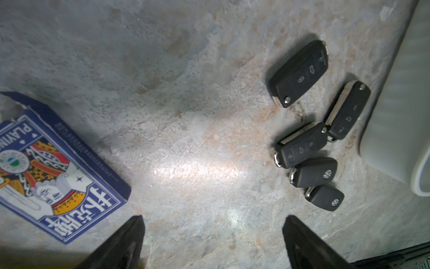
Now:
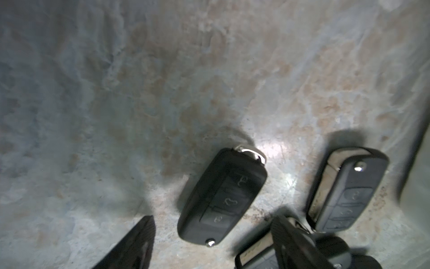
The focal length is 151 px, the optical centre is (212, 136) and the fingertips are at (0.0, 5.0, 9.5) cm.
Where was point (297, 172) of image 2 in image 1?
[327, 90]
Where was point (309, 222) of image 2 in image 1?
[327, 127]
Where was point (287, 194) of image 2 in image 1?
[318, 104]
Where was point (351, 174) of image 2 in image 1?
[357, 91]
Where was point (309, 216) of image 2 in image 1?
[326, 125]
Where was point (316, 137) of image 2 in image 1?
[342, 70]
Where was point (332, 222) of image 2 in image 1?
[339, 126]
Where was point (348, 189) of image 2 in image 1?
[353, 101]
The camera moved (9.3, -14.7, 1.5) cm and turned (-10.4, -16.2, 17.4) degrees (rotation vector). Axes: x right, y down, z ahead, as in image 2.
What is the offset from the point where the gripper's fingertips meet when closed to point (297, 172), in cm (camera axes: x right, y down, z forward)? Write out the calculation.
In image 1: (327, 90)
Lens distortion: small
With the camera's turn undone = (327, 90) rotated by (10.4, 16.2, -17.4) degrees = (401, -22)
Shift in y = -22 - 172 = -194 px
Pixels from centre = -22 - 136 = -158 px
Depth = (focal length * move down - pixels from centre * move ahead) / shift = (151 * (-14.7) - (-158) * 1.5) / (-194) = (-2219.7 - (-237)) / (-194) = -1982.7 / (-194) = 10.2 cm
Right of the camera = (x - centre x) * depth / focal length = (297 - 212) * 10.2 / 151 = 5.7 cm
Down from the camera = (y - centre y) * depth / focal length = (172 - 136) * 10.2 / 151 = 2.4 cm
From the fingertips = (right, down, depth) - fingertips = (5.7, 2.4, 10.2) - (0.0, 5.0, 9.5) = (5.7, -2.6, 0.7) cm
Would closing now pinch that exact spot? no
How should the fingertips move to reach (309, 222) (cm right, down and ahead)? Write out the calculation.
In image 1: (327, 127)
Lens distortion: small
With the camera's turn undone = (327, 127) rotated by (10.4, 16.2, -17.4) degrees = (409, 34)
Shift in y = 34 - 222 = -188 px
Pixels from centre = 34 - 136 = -102 px
Depth = (focal length * move down - pixels from centre * move ahead) / shift = (151 * (-14.7) - (-102) * 1.5) / (-188) = (-2219.7 - (-153)) / (-188) = -2066.7 / (-188) = 11.0 cm
Right of the camera ≈ 7.1 cm
Down from the camera ≈ 5.9 cm
From the fingertips = (right, down, depth) - fingertips = (7.1, 5.9, 11.0) - (0.0, 5.0, 9.5) = (7.1, 0.9, 1.5) cm
Would closing now pinch that exact spot? no
